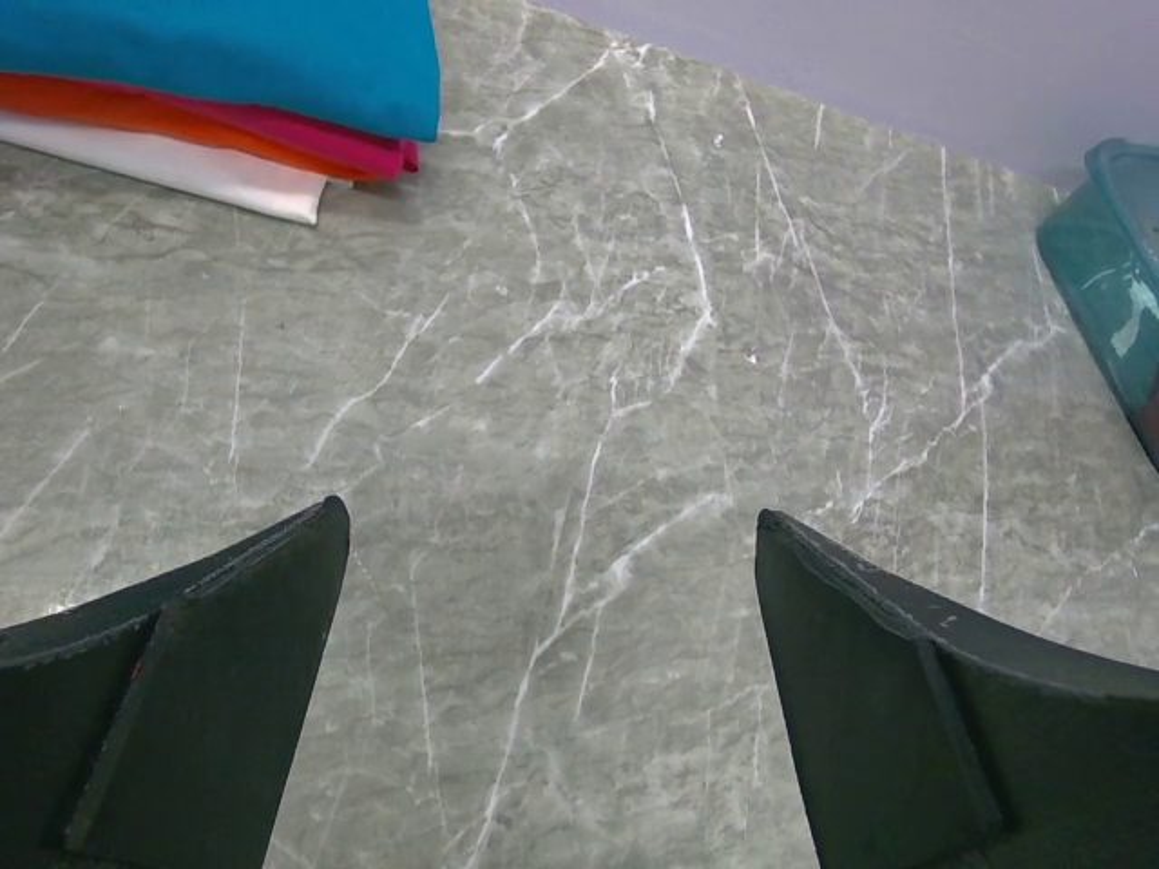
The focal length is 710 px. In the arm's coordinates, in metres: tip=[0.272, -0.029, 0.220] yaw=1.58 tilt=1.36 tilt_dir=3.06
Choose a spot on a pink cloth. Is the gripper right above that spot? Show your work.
Pink cloth: at (381, 154)
Spot straight below the gripper: (392, 664)
Error right in the image ≈ -0.046 m
Error up in the image ≈ 0.252 m
Image right, in the arm's axes = (cos(yaw), sin(yaw)) = (cos(1.58), sin(1.58)) = (-0.009, 1.000)
Image up, in the arm's axes = (-sin(yaw), cos(yaw)) = (-1.000, -0.009)
Move = error right * image right + error up * image up = -0.046 * (-0.009, 1.000) + 0.252 * (-1.000, -0.009) = (-0.252, -0.048) m
New position = tip + move = (0.272, -0.029) + (-0.252, -0.048) = (0.020, -0.077) m
Length of the move = sqrt((-0.252)^2 + (-0.048)^2) = 0.257 m
Lined up (within 0.02 m)? 0.257 >= 0.02, so no
